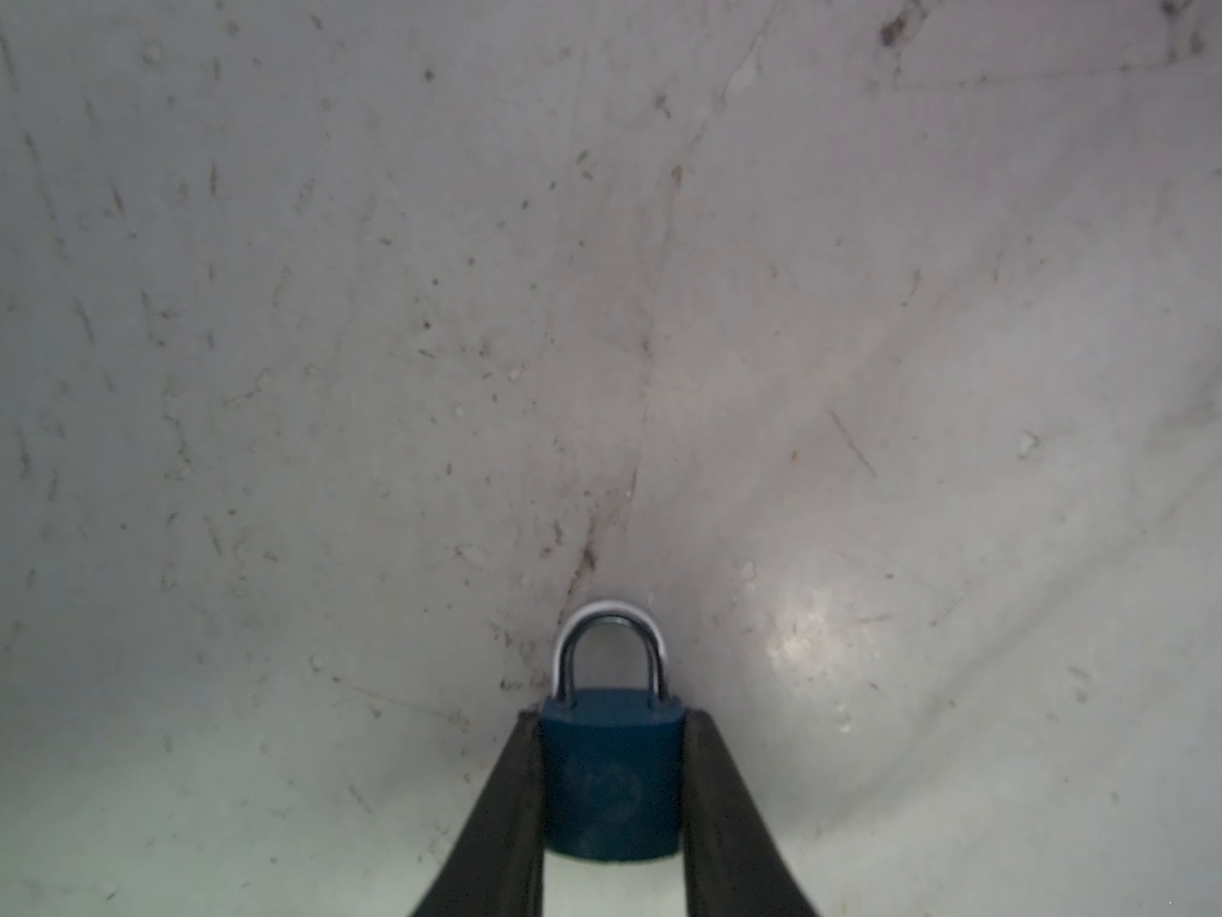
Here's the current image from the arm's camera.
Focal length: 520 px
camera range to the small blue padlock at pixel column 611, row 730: 8.3 cm
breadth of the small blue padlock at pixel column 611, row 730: 2.3 cm
